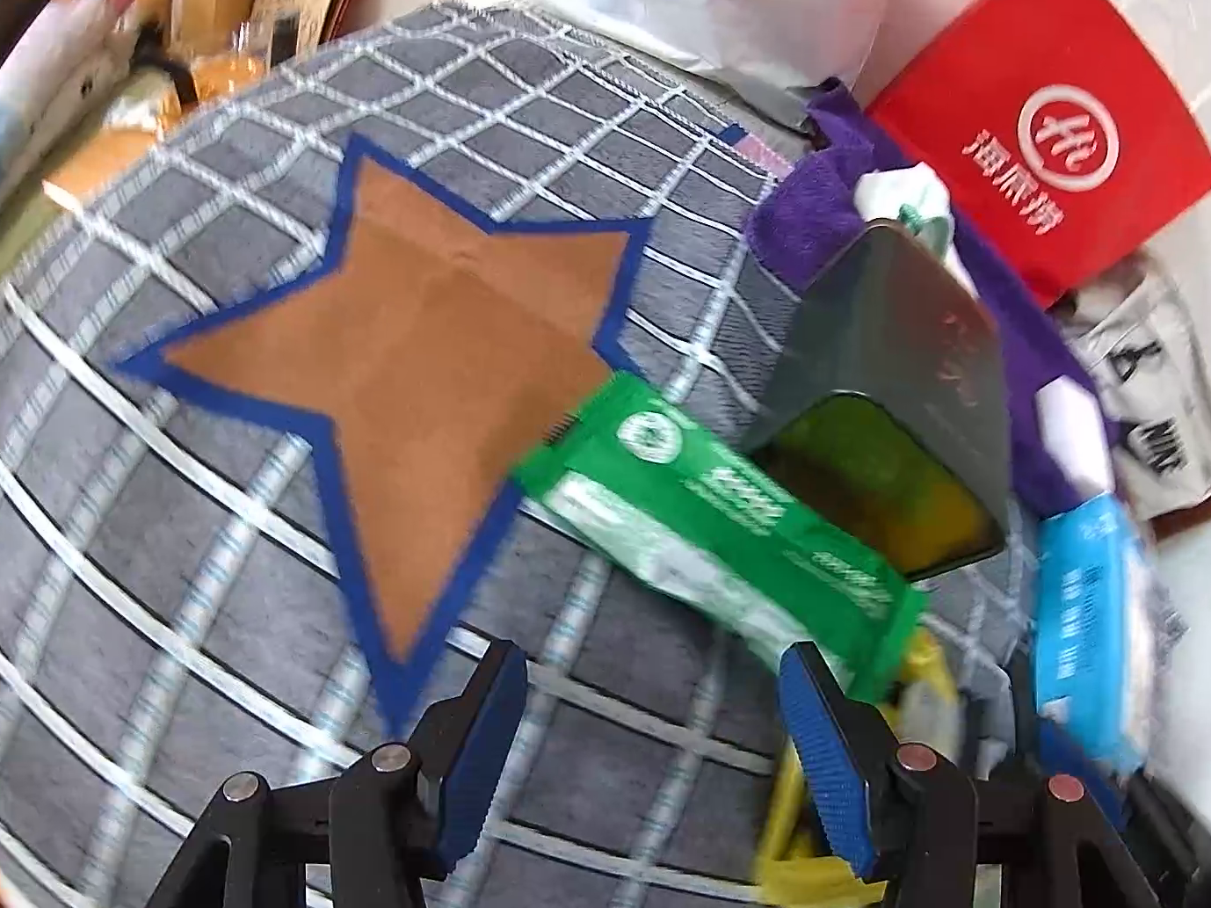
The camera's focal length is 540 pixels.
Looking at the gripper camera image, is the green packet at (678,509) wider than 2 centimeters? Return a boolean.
true
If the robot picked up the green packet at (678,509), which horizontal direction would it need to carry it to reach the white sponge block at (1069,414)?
right
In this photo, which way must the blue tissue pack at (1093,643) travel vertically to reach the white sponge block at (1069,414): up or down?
up
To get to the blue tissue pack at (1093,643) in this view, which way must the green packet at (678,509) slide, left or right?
right
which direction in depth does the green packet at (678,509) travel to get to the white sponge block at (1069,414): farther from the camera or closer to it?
farther
